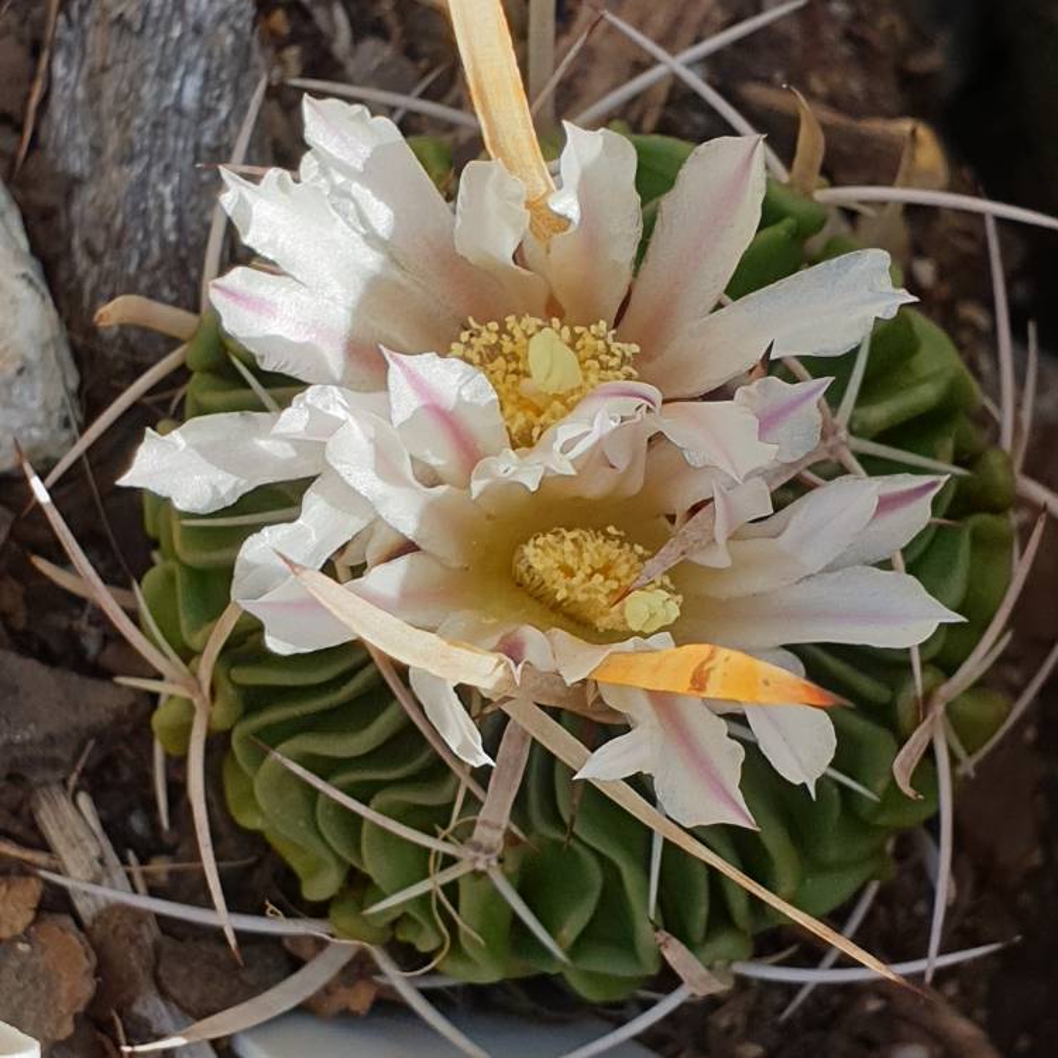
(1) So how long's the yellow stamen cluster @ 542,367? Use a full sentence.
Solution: A ruler laid along the yellow stamen cluster @ 542,367 would read about 0.013 m.
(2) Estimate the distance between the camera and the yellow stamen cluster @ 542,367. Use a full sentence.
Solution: The yellow stamen cluster @ 542,367 appears at a camera distance of 0.155 m.
